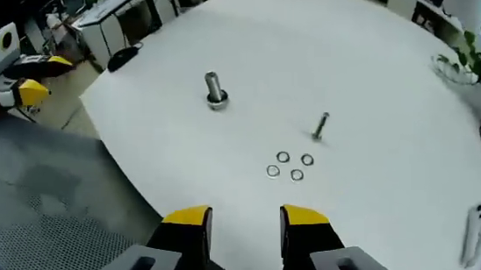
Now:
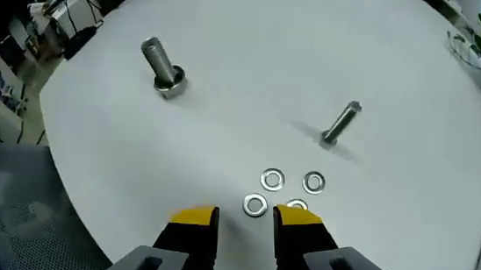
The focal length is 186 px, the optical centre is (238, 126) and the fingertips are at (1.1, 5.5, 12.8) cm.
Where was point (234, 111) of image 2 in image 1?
[259, 119]
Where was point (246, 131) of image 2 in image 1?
[265, 131]
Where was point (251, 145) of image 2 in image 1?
[268, 139]
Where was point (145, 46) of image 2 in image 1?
[207, 76]
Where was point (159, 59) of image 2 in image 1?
[214, 85]
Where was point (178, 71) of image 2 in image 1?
[224, 93]
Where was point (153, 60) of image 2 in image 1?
[211, 86]
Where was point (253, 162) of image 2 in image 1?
[269, 149]
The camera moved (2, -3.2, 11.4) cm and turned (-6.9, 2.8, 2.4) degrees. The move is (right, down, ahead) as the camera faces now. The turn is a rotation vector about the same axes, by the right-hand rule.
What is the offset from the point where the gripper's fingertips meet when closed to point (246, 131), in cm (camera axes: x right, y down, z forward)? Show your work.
In image 1: (265, 131)
Lens distortion: small
Corrected for the turn = (265, 131) rotated by (6.9, -2.8, -2.4) degrees = (256, 108)
Shift in y = 108 − 131 = -23 px
Pixels from centre = 108 − 126 = -18 px
Depth = (focal length × move down − pixels from centre × move ahead) ÷ shift = (186 × (-3.2) − (-18) × 11.4) ÷ (-23) = (-595.2 − (-205.2)) ÷ (-23) = -390 ÷ (-23) = 17.0 cm
Right of the camera = (x − centre x) × depth ÷ focal length = (246 − 238) × 17.0 ÷ 186 = 0.7 cm
Down from the camera = (y − centre y) × depth ÷ focal length = (131 − 126) × 17.0 ÷ 186 = 0.5 cm
Offset = (right, down, depth) − fingertips = (0.7, 0.5, 17.0) − (1.1, 5.5, 12.8) = (-0.4, -5.0, 4.2) cm
Between the fingers? no
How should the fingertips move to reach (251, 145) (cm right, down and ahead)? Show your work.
In image 1: (268, 139)
Lens distortion: small
Corrected for the turn = (268, 139) rotated by (6.9, -2.8, -2.4) degrees = (259, 115)
Shift in y = 115 − 145 = -30 px
Pixels from centre = 115 − 126 = -11 px
Depth = (focal length × move down − pixels from centre × move ahead) ÷ shift = (186 × (-3.2) − (-11) × 11.4) ÷ (-30) = (-595.2 − (-125.4)) ÷ (-30) = -469.8 ÷ (-30) = 15.7 cm
Right of the camera = (x − centre x) × depth ÷ focal length = (251 − 238) × 15.7 ÷ 186 = 1.1 cm
Down from the camera = (y − centre y) × depth ÷ focal length = (145 − 126) × 15.7 ÷ 186 = 1.6 cm
Offset = (right, down, depth) − fingertips = (1.1, 1.6, 15.7) − (1.1, 5.5, 12.8) = (0.0, -3.9, 2.9) cm
Between the fingers? no
